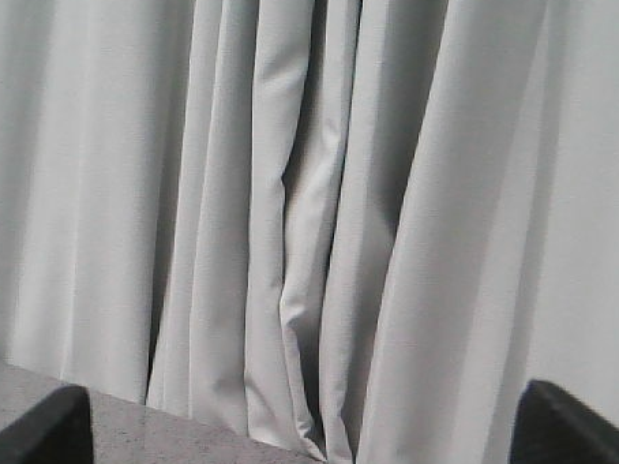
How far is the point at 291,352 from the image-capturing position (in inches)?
23.57

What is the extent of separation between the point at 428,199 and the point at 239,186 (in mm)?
183

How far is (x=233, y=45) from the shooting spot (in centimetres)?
61.0

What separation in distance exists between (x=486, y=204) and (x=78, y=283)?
426 mm

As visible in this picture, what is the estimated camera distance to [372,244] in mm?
580

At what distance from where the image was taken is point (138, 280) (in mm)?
687

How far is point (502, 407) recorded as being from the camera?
1.908 feet

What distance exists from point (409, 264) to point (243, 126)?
202 millimetres

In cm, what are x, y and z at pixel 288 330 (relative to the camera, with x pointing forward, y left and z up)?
(59.3, 1.9, -8.8)

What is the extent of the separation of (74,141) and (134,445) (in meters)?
0.342

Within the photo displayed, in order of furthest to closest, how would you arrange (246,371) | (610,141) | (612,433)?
1. (246,371)
2. (610,141)
3. (612,433)

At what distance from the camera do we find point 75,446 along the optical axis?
10.4cm

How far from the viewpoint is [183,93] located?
699 mm

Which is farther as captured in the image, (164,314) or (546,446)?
(164,314)

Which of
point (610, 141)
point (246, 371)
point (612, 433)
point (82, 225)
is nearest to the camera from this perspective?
point (612, 433)

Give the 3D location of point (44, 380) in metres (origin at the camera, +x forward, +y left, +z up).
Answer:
(0.718, 0.284, -0.159)

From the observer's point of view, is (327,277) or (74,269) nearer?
(327,277)

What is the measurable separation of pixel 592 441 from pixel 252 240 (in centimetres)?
52.8

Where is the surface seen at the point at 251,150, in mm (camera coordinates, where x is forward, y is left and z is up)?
(632, 55, 76)

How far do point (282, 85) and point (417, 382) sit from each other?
0.288 m

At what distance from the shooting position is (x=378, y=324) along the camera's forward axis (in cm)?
58.6

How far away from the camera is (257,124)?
0.602 m

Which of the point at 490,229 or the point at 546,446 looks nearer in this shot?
the point at 546,446
